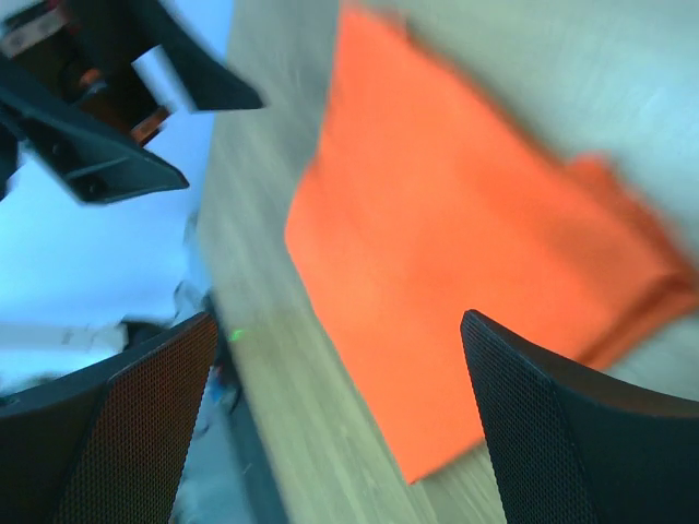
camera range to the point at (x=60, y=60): 0.266 m
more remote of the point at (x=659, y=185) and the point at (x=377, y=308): the point at (x=377, y=308)
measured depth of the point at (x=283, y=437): 0.466 m
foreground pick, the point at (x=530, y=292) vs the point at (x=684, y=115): the point at (x=684, y=115)
